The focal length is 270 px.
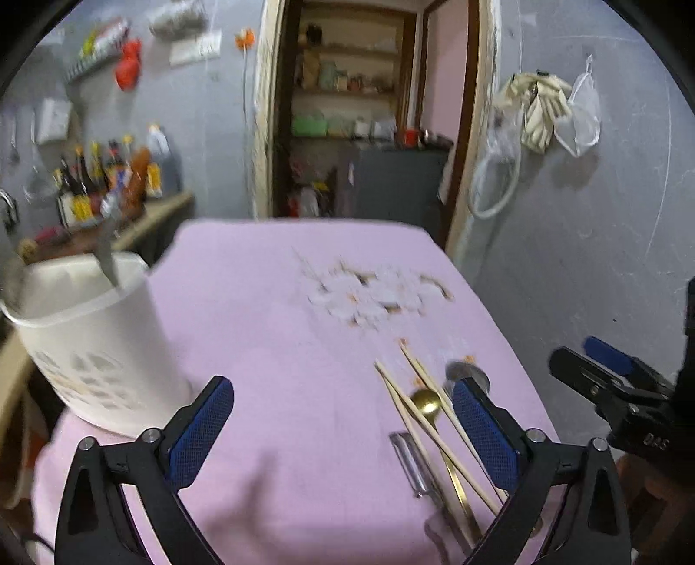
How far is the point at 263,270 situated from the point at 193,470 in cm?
31.4

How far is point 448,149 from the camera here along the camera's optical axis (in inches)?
42.64

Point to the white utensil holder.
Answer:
(91, 343)

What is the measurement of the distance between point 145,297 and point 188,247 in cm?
32.7

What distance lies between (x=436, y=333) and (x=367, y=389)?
0.365ft

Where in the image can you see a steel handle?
(107, 248)

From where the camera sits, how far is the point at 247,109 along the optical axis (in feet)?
1.969

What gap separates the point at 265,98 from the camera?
590 mm

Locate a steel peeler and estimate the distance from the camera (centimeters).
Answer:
[406, 463], 16.2 centimeters

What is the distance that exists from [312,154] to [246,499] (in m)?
2.064

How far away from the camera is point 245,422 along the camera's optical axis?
18.2 centimetres

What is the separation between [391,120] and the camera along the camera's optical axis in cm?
161.7

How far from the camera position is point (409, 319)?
301mm

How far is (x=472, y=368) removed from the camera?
0.762 feet

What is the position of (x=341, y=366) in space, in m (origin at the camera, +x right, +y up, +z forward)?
(-0.002, -0.057, 0.235)

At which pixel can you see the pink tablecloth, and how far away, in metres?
(269, 330), 0.266 metres

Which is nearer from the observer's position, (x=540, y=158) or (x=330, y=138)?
(x=540, y=158)

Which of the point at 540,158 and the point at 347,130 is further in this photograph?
the point at 347,130

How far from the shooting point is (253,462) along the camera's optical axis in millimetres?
155

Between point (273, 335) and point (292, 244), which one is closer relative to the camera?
point (273, 335)

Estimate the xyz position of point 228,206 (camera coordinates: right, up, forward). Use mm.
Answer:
(-372, 313, 775)
